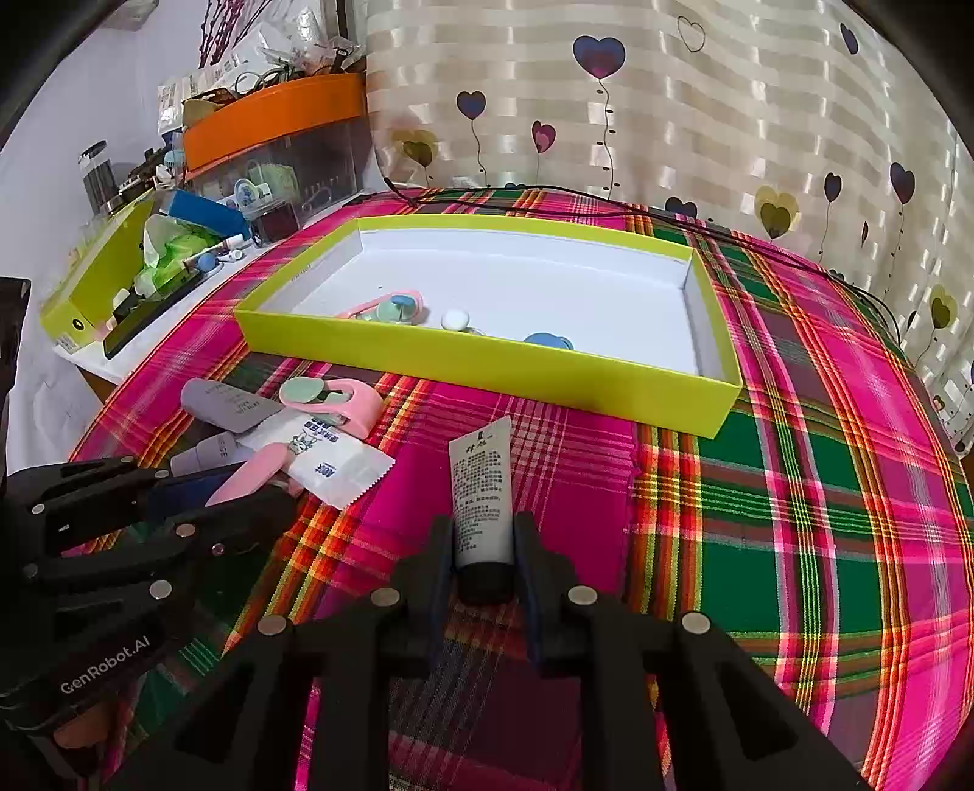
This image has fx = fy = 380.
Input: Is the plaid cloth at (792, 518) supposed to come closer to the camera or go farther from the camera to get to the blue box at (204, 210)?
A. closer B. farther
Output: B
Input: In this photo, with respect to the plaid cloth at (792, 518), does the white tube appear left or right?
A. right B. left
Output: B
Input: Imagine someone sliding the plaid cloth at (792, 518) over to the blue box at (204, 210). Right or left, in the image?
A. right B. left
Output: B
